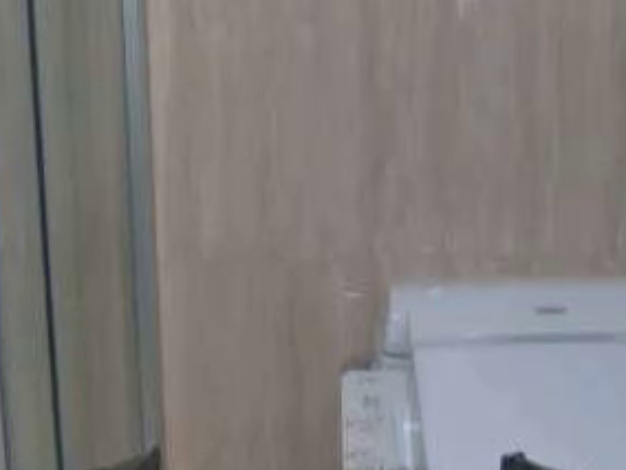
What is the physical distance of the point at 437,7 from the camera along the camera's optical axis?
1122mm

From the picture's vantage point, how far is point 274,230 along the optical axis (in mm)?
1174

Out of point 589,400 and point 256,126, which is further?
point 256,126

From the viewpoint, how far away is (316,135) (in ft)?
3.780

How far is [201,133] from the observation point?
45.36 inches

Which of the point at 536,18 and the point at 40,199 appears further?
the point at 536,18

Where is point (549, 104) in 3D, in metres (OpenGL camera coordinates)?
(0.377, 0.155, -1.145)

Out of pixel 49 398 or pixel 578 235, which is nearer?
pixel 49 398

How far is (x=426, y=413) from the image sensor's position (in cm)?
82.0

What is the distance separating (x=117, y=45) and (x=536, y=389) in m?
0.713

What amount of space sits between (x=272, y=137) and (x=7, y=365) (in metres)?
0.518

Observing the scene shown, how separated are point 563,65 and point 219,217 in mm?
579

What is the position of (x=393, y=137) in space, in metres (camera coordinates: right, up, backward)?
(0.128, 0.116, -1.153)

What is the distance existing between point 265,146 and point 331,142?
107 mm

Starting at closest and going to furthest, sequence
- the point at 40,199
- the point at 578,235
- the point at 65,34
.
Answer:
the point at 40,199 → the point at 65,34 → the point at 578,235

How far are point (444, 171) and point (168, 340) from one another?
19.82 inches

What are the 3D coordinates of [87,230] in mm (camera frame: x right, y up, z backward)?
(-352, 4, -1109)

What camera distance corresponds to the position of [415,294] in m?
1.026

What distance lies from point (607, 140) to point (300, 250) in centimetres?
51.2

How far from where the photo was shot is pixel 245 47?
1.134 m

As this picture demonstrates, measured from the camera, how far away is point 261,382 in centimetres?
120.7

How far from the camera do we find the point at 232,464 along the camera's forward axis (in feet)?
4.003

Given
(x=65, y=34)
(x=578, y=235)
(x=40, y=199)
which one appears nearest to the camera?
(x=40, y=199)
